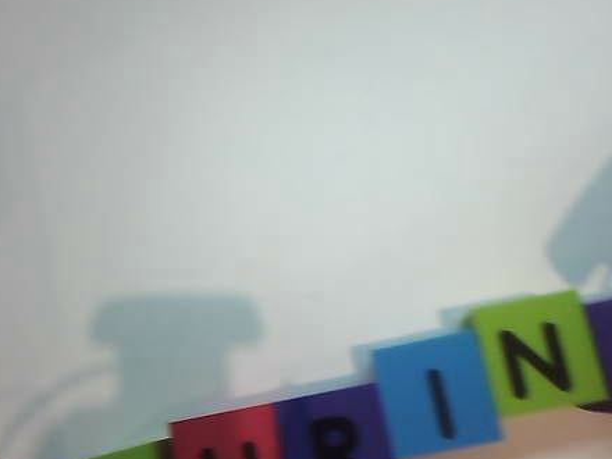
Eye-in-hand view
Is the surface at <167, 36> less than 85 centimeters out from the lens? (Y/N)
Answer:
Y
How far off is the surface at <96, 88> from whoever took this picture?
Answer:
~40.5 centimeters
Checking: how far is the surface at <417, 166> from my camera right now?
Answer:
~36.0 centimeters
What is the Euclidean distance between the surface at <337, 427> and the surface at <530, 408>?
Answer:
~8.7 centimeters
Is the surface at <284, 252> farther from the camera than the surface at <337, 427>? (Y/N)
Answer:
Y
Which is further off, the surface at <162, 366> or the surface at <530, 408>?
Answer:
the surface at <162, 366>
